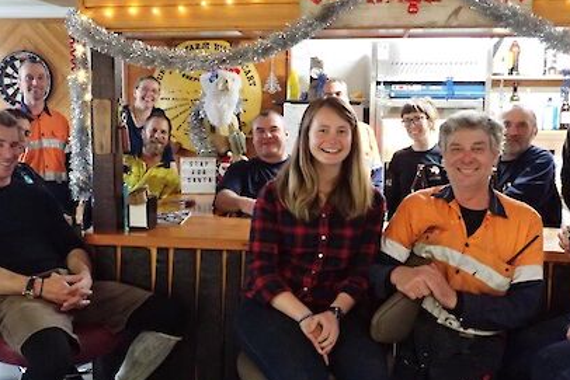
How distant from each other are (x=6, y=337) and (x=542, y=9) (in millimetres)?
2236

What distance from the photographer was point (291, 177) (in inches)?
93.2

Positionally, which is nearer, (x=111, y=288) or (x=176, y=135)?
(x=111, y=288)

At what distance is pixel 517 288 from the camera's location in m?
2.20

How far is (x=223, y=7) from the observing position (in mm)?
2668

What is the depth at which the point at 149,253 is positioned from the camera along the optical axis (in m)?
2.73

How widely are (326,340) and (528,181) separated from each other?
60.0 inches

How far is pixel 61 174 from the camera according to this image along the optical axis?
12.9 ft

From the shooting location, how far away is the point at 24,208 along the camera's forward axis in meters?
2.59

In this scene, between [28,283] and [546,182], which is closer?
[28,283]

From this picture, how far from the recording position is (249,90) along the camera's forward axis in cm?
599

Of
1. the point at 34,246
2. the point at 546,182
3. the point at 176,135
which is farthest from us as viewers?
the point at 176,135

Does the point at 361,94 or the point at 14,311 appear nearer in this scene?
the point at 14,311

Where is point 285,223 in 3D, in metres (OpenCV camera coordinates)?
(0.00, 0.11, 2.33)

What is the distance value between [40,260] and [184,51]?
100cm

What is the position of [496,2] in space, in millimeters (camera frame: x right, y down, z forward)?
(743, -662, 2471)

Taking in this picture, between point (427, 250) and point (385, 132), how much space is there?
390 cm

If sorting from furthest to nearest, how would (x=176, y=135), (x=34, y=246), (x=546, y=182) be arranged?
1. (x=176, y=135)
2. (x=546, y=182)
3. (x=34, y=246)

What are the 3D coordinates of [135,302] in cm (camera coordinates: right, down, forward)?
(-56, 42, 255)

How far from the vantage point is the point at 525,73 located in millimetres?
6047

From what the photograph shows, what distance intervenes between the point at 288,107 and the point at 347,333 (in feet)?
12.4

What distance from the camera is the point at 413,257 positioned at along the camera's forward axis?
2305 millimetres

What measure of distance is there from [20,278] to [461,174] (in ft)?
5.07
